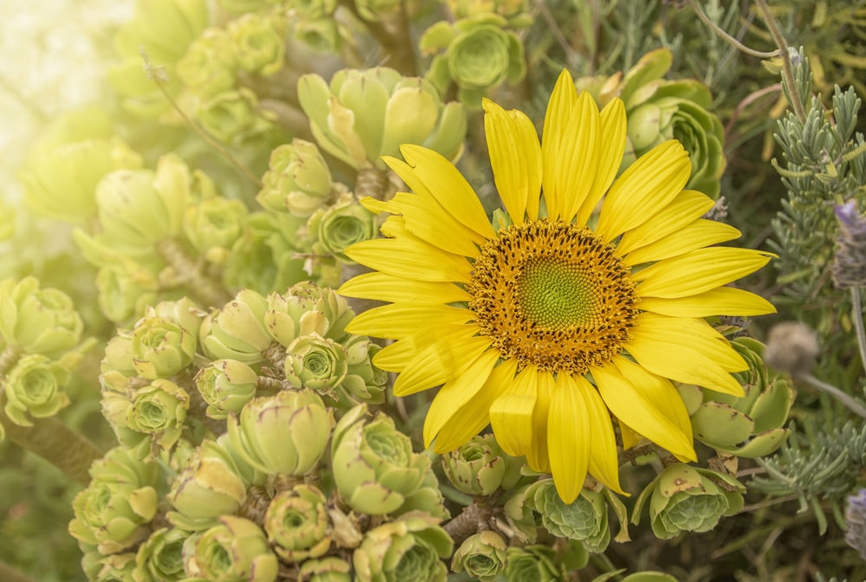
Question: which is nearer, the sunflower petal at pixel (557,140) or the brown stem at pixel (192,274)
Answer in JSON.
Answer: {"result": "sunflower petal"}

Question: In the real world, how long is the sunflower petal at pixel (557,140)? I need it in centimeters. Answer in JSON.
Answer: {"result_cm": 5.2}

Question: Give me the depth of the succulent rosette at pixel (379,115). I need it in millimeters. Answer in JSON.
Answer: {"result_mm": 457}

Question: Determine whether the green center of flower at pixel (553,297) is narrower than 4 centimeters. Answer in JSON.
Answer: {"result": false}

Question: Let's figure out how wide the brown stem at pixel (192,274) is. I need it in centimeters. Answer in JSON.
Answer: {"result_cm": 1.0}

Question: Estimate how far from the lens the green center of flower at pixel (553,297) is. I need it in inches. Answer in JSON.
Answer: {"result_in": 18.3}

